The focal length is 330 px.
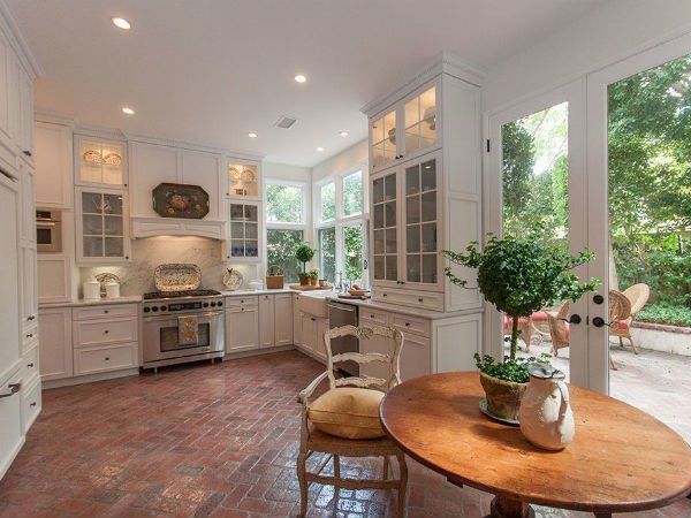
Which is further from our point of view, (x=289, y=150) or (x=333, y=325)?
(x=289, y=150)

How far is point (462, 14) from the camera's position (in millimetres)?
2213

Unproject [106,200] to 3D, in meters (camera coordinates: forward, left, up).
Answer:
(4.24, 2.95, 0.72)

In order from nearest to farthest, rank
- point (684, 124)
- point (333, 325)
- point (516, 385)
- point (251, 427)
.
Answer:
point (516, 385)
point (684, 124)
point (251, 427)
point (333, 325)

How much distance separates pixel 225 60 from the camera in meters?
2.74

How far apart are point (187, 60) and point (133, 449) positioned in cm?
301

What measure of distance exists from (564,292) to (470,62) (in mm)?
2392

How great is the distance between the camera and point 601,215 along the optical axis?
217 cm

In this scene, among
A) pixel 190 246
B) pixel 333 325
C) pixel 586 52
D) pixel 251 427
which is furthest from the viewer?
pixel 190 246

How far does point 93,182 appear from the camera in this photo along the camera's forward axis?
4.14 metres

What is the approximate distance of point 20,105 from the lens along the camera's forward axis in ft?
8.23

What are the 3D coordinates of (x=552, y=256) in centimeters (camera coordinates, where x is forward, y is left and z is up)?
(123, -78, 1)

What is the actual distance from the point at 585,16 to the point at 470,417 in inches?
106

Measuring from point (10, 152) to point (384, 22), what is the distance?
2.63 meters

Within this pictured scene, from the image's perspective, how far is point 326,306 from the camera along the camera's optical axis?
414 centimetres

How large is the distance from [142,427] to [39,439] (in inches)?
27.6

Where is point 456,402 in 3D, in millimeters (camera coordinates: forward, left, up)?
(1363, -459, -591)

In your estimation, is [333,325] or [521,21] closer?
[521,21]

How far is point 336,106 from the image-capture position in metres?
3.59

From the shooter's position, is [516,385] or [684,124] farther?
[684,124]

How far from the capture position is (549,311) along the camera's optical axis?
2.51m

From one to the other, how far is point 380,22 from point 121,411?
3.84 m

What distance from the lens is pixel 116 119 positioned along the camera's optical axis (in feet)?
12.8
